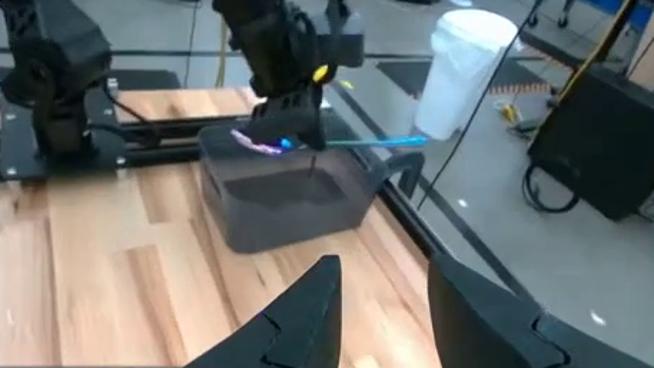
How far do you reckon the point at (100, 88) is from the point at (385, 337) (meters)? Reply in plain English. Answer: Somewhere around 0.50 metres.
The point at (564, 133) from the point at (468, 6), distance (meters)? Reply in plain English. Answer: Around 2.67 metres.
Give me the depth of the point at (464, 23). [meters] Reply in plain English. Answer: About 2.20 metres.
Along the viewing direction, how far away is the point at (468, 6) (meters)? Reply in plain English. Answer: Roughly 4.44 metres from the viewpoint.
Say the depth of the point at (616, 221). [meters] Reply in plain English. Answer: I'd estimate 2.22 metres.
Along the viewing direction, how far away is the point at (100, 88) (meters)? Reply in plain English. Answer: 0.64 metres or so.
